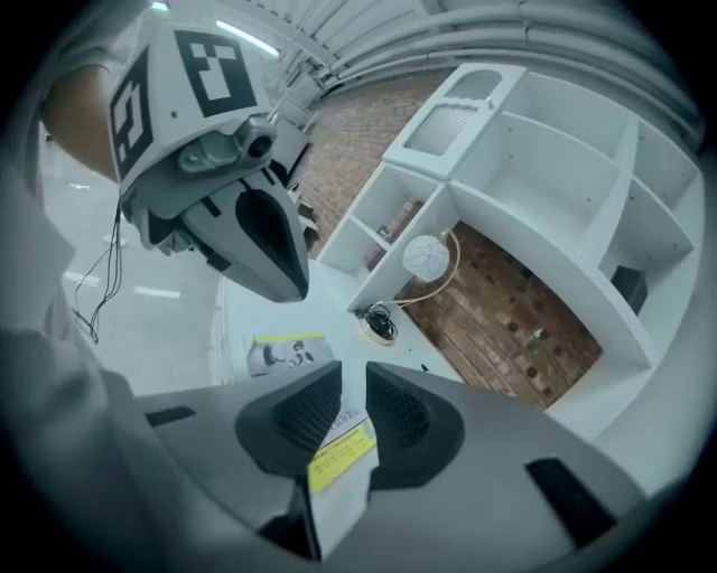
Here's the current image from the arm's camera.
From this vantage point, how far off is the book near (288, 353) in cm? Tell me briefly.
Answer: Estimated at 29.6 centimeters.
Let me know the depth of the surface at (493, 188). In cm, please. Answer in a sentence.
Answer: The depth is 49.1 centimeters.
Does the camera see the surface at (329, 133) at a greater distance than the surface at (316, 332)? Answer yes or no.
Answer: yes
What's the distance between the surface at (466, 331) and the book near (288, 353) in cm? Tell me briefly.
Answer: Best guess: 60.9 centimeters.
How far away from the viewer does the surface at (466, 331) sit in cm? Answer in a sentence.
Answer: I'd say 55.8 centimeters.
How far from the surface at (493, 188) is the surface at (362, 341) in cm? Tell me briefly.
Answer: Looks like 73.7 centimeters.
